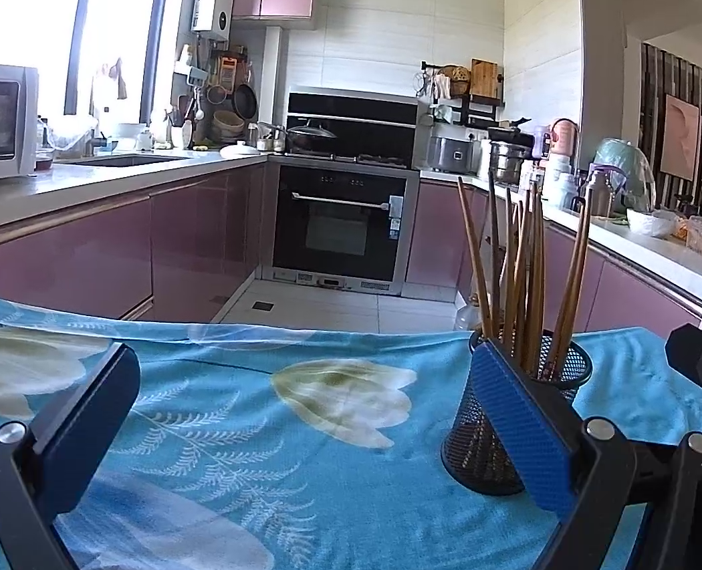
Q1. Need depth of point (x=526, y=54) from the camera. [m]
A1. It's roughly 2.151 m from the lens.

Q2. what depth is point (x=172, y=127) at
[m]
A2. Roughly 2.058 m from the viewpoint.

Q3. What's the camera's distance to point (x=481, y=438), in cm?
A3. Approximately 25.7 cm.

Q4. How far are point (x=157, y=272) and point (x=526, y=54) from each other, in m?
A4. I'd say 2.441 m.

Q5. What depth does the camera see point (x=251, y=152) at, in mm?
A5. Close to 2152 mm.

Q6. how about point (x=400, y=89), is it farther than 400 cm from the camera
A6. nope

